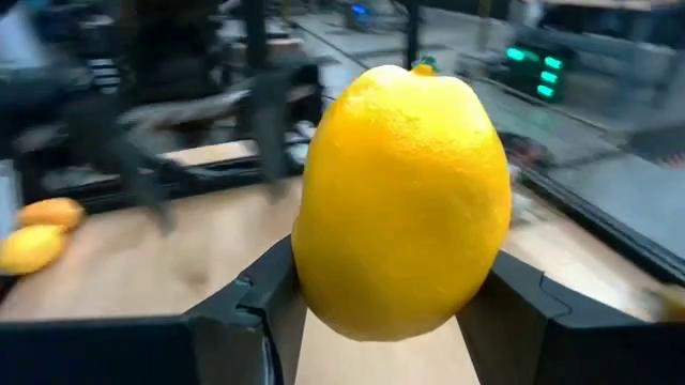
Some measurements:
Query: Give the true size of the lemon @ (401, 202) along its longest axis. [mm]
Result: 64 mm.
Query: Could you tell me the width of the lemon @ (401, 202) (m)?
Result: 0.046 m.
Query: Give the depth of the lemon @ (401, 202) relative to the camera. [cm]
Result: 6.9 cm.
